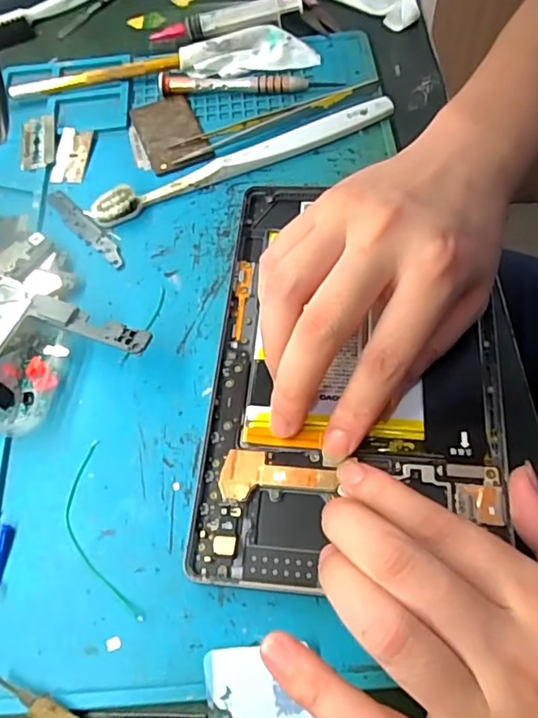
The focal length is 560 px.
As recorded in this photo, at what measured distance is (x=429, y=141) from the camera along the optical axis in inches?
10.48

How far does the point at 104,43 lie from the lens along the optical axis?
393mm

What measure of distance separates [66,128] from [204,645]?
0.992 ft

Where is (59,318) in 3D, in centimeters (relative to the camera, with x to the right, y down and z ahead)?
(-9.8, -1.9, 26.3)

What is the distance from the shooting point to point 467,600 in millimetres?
174

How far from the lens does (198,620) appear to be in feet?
0.72

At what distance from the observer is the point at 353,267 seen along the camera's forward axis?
0.22 metres

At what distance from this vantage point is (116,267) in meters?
0.30

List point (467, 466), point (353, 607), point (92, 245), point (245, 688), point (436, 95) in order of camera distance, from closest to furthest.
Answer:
1. point (353, 607)
2. point (245, 688)
3. point (467, 466)
4. point (92, 245)
5. point (436, 95)

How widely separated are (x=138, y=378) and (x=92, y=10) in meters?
0.30

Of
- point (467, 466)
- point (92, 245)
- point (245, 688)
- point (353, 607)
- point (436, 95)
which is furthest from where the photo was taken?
point (436, 95)

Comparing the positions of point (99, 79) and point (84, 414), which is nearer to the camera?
point (84, 414)

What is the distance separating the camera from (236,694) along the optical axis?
20.7cm

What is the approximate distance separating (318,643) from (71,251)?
0.749 feet

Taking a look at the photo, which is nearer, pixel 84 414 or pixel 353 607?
pixel 353 607

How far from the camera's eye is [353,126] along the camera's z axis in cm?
32.7

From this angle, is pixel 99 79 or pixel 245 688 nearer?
pixel 245 688

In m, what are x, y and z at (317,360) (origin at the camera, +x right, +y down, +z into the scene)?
(0.019, 0.000, 0.219)

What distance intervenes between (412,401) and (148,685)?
0.509 ft

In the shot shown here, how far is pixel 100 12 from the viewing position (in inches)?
16.10

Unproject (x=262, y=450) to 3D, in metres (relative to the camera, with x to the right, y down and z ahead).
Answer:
(-0.003, 0.040, 0.245)

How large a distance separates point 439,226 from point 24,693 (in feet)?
0.78

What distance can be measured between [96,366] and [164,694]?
145mm
